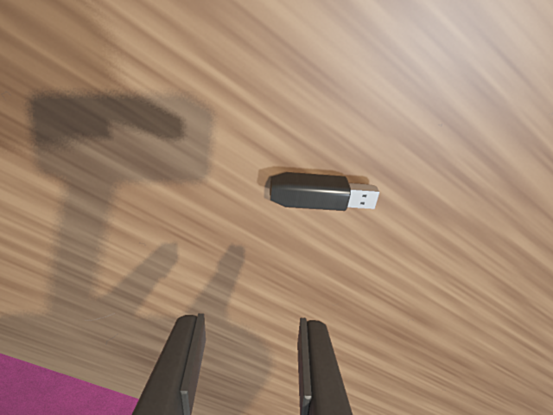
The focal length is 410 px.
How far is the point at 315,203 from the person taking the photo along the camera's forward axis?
159mm

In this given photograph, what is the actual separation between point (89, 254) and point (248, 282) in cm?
7.4

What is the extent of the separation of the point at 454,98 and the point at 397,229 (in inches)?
2.42

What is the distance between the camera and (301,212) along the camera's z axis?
0.177m

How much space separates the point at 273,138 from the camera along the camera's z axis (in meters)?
0.157

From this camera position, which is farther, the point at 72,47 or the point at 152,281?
the point at 152,281

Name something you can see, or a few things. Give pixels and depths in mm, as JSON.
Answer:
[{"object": "plug", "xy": [320, 192], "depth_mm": 157}]

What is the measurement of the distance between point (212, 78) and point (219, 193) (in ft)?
0.156

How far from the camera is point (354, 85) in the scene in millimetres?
147

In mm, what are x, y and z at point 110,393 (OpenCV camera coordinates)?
(-697, 780, 1721)

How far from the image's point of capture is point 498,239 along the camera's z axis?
191 mm

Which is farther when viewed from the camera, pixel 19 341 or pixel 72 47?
pixel 19 341

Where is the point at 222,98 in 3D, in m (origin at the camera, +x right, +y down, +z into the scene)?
(-0.019, -0.039, 0.147)

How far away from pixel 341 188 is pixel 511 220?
0.086m

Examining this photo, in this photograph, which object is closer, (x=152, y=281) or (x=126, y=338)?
(x=152, y=281)

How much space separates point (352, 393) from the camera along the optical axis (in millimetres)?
259

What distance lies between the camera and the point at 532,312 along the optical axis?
22.2 cm

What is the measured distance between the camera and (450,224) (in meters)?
0.185
